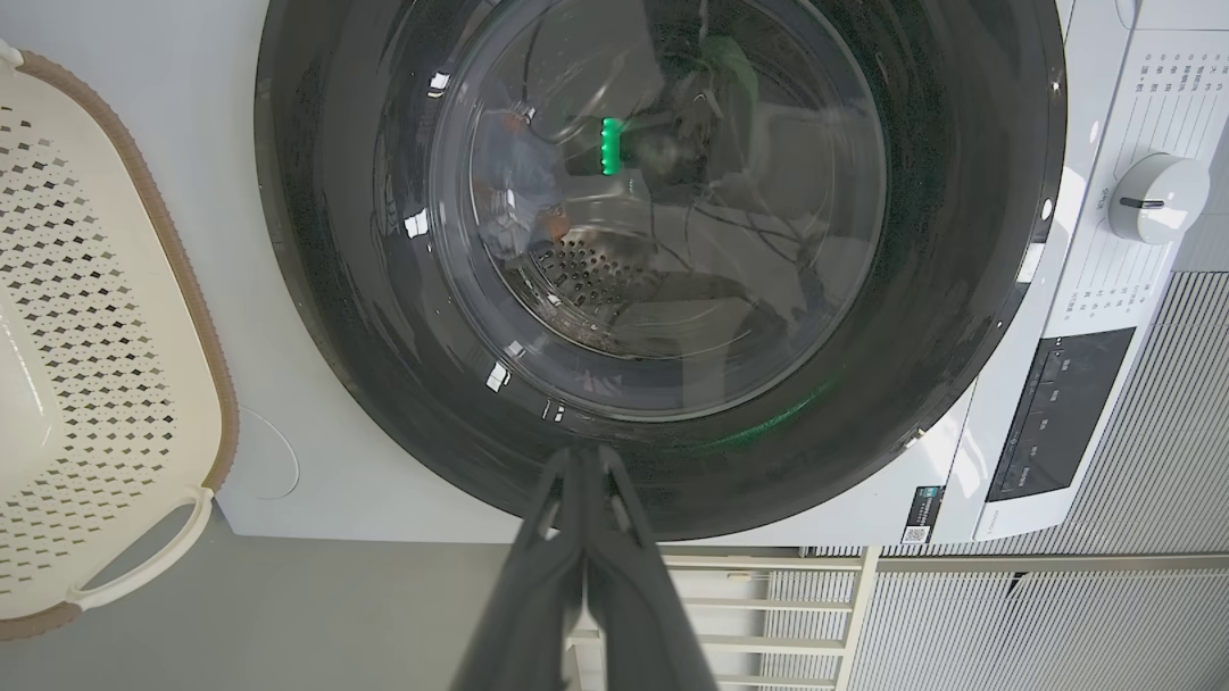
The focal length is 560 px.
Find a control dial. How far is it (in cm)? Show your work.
Location: (1159, 200)
Endpoints: (1148, 242), (1170, 155)
Span in the image = √((1170 − 1148)² + (242 − 155)²) = 90 px
True span ≈ 5.1 cm
Distance = focal length × true span / span in the image = 560 × 5.1 / 90 = 31.7 cm
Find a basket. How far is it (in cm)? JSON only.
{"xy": [57, 410], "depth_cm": 39.8}
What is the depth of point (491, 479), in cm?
40.9
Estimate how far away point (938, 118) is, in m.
0.29
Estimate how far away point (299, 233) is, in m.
0.34
